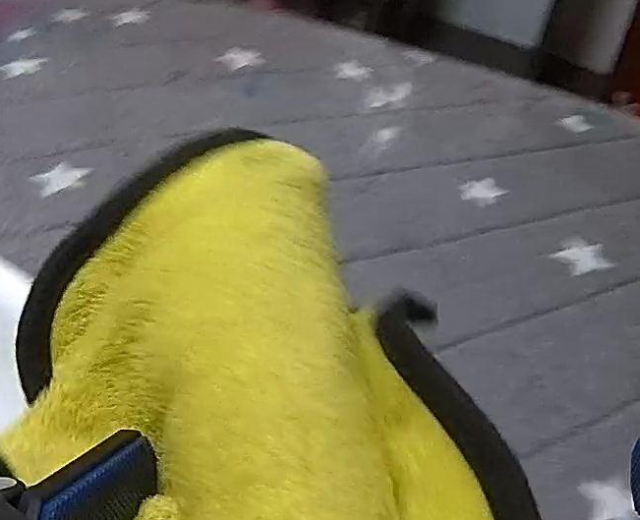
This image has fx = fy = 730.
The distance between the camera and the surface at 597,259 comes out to 32 centimeters.
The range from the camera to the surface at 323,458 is 12 centimeters.
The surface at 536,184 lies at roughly 37 centimeters from the camera.
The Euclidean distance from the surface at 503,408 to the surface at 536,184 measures 16 centimeters.
